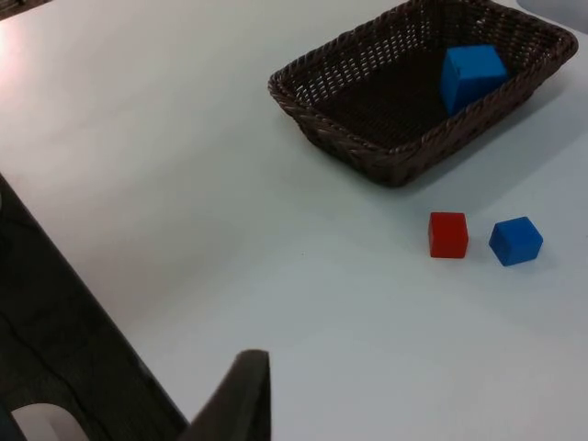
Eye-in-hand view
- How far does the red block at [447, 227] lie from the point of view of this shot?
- 0.479 m.
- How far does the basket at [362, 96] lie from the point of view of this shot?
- 0.636 m.
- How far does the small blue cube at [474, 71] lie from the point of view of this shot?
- 0.561 m.
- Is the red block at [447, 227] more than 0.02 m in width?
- Yes.
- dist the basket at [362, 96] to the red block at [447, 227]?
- 0.224 m.
